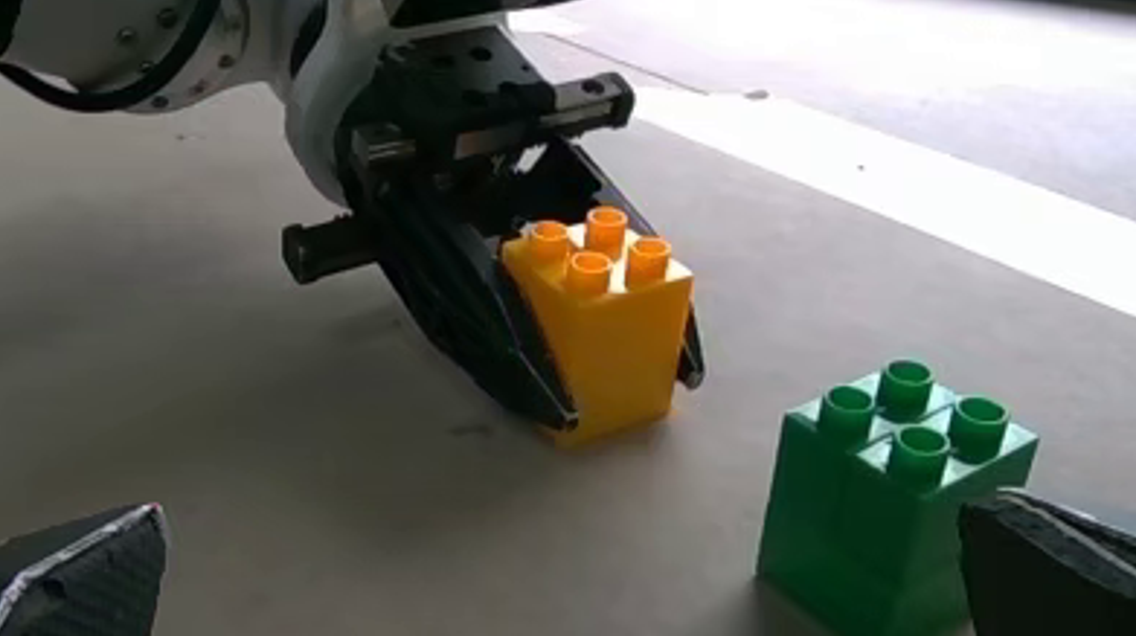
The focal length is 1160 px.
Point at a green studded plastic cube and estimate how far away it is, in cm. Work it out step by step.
Pixel: (881, 454)
Opposite edges: (826, 627), (934, 385)
Span in the image = √((934 - 826)² + (627 - 385)²) = 265 px
Physical span ≈ 4.8 cm
Depth = focal length · physical span / span in the image = 1160 · 4.8 / 265 = 21.0 cm
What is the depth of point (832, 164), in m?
0.410
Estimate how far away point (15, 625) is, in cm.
7.3
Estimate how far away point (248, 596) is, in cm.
22.3
